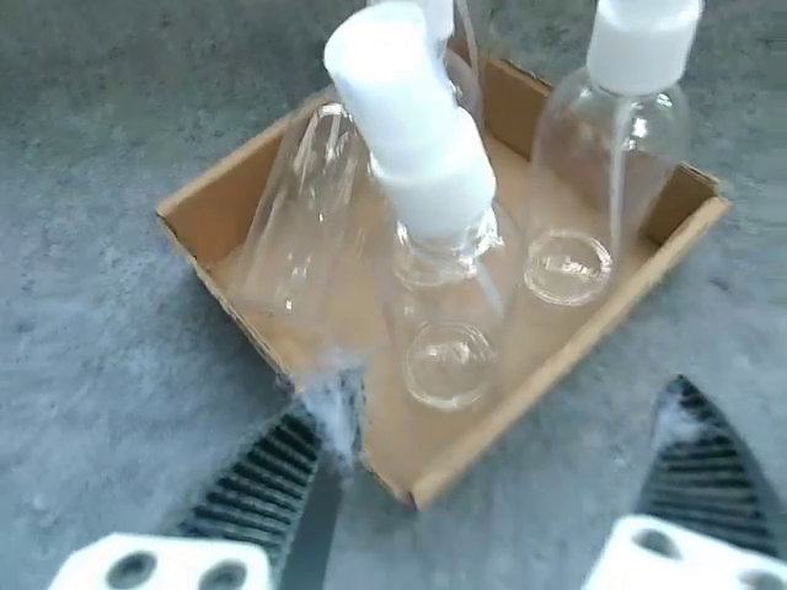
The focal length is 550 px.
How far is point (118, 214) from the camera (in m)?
0.28
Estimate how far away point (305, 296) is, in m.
0.24
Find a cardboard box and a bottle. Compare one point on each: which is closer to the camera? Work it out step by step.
Cardboard box: at (419, 448), depth ~ 20.4 cm
Bottle: at (610, 144), depth ~ 15.8 cm
Depths: 15.8 < 20.4
Closer: bottle
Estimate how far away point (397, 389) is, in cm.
21.6
